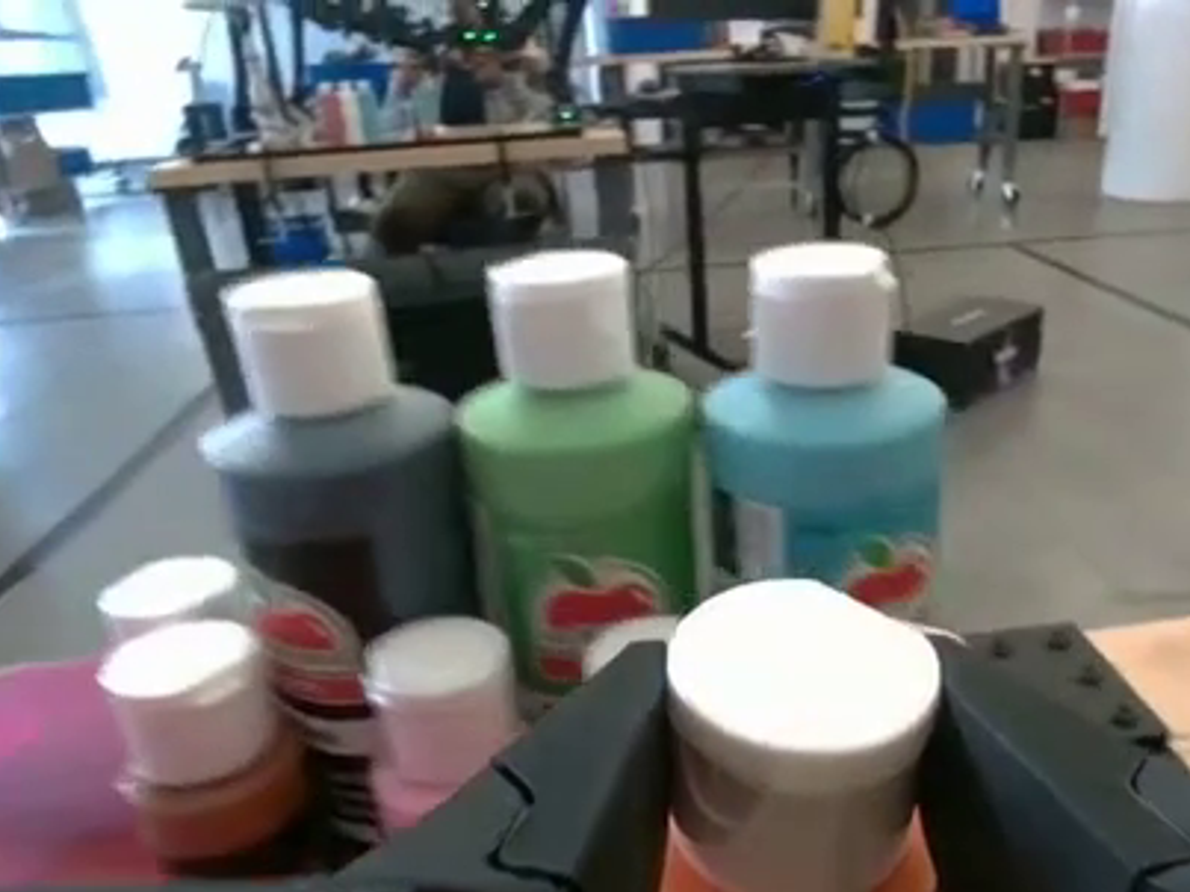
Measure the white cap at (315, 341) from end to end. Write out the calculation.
True span ~ 2.8 cm
Opposite edges: (240, 361), (386, 324)
Span in pixels = sqrt((386 - 240)**2 + (361 - 324)**2) = 151 px
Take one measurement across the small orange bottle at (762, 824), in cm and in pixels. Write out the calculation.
True span ~ 2.3 cm
Opposite edges: (675, 818), (916, 835)
Span in pixels = sqrt((916 - 675)**2 + (835 - 818)**2) = 242 px
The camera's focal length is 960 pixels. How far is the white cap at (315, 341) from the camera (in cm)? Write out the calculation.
Distance = focal length * true span / span in pixels = 960 * 2.8 / 151 = 17.8 cm
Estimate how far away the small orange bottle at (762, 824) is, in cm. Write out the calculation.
Distance = focal length * true span / span in pixels = 960 * 2.3 / 242 = 9.1 cm
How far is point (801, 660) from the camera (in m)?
0.09
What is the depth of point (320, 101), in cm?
253.0
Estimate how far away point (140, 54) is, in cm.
518.5
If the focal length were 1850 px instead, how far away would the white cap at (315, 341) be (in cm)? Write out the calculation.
Distance = focal length * true span / span in pixels = 1850 * 2.8 / 151 = 34.3 cm
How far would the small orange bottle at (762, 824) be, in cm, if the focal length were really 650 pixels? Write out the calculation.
Distance = focal length * true span / span in pixels = 650 * 2.3 / 242 = 6.2 cm
